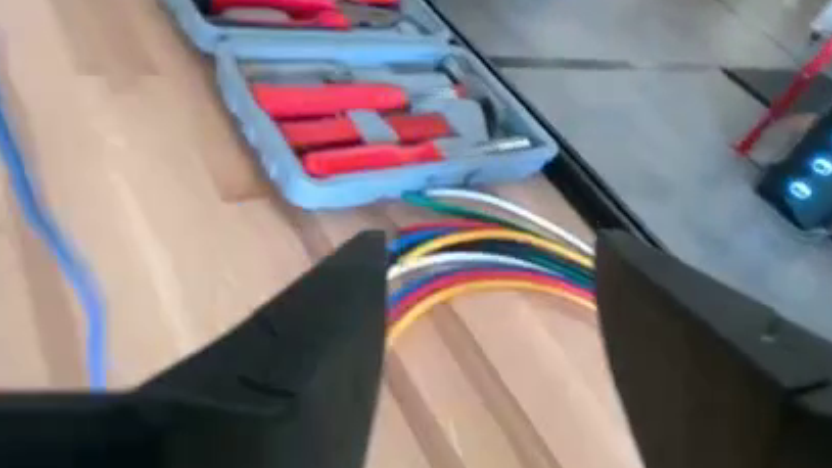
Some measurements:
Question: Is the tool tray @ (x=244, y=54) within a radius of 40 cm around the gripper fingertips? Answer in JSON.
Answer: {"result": true}

